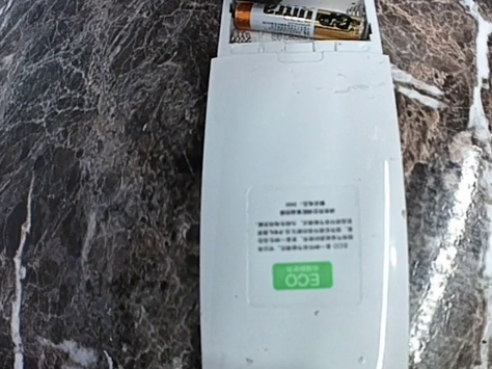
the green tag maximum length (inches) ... 0.6
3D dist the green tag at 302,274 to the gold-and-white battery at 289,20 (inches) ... 3.1
